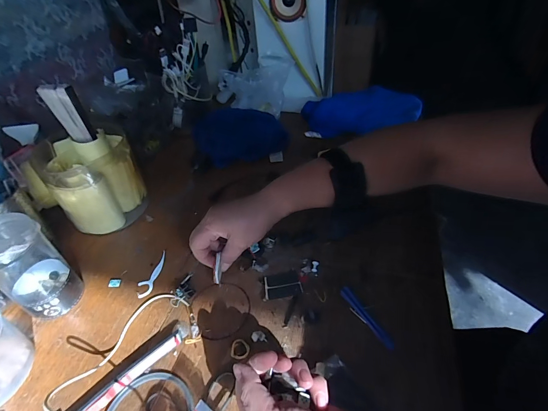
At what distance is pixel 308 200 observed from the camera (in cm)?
37.0

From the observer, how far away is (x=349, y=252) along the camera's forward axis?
1.373 ft

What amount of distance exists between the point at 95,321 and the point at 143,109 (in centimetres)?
37.8

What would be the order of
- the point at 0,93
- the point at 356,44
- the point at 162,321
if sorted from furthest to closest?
the point at 356,44 → the point at 0,93 → the point at 162,321

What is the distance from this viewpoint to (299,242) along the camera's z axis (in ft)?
1.440

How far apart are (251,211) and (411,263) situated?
212 mm

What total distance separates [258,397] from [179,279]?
22.4 centimetres

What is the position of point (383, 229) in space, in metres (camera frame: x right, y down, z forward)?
(0.150, 0.032, 0.430)

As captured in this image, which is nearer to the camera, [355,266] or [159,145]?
[355,266]

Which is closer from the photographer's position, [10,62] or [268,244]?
[268,244]

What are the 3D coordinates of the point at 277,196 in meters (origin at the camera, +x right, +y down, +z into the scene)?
(0.004, -0.010, 0.367)

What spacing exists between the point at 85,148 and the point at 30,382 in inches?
11.24

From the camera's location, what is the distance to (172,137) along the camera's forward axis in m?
0.664

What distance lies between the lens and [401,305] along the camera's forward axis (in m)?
0.358

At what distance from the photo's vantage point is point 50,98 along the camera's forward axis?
0.383m

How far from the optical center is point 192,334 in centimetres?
35.7

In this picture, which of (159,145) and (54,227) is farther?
(159,145)

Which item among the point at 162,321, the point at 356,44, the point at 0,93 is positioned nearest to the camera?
the point at 162,321

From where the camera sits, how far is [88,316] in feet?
1.258

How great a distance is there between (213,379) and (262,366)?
0.303 feet

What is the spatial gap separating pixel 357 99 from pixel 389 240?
325mm

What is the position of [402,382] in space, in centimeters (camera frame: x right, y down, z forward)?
(12.5, 17.2, 30.7)

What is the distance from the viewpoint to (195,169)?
0.553 meters
